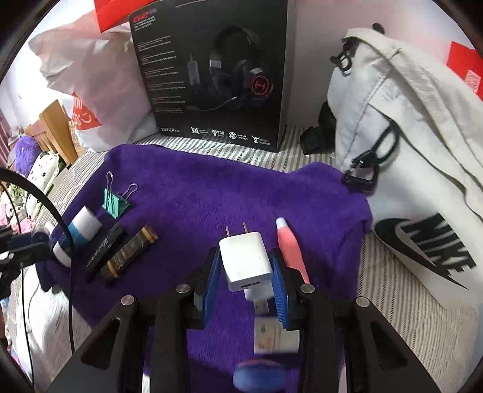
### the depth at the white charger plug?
103mm

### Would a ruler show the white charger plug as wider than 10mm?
Yep

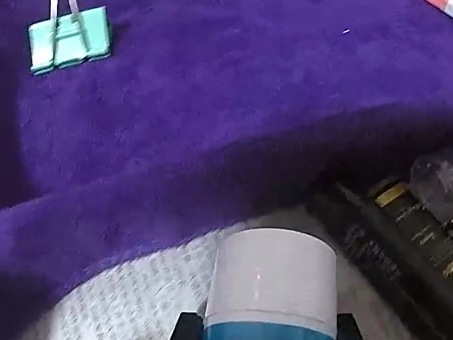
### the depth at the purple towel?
186mm

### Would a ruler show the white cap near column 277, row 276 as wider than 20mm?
Yep

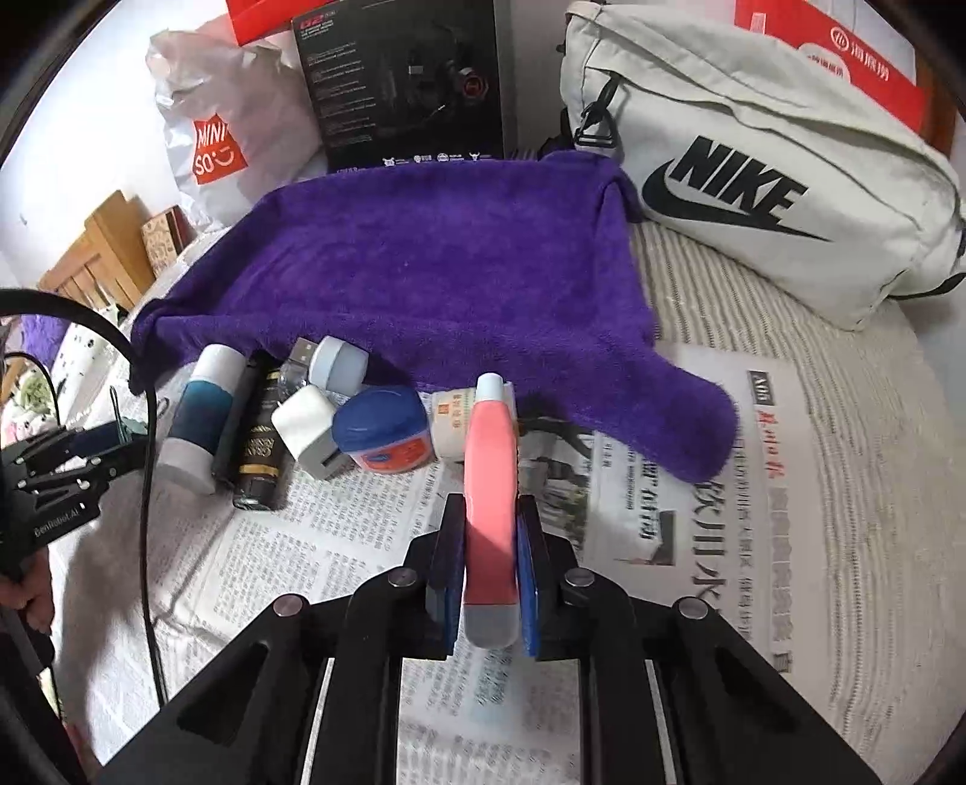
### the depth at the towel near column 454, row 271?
219mm

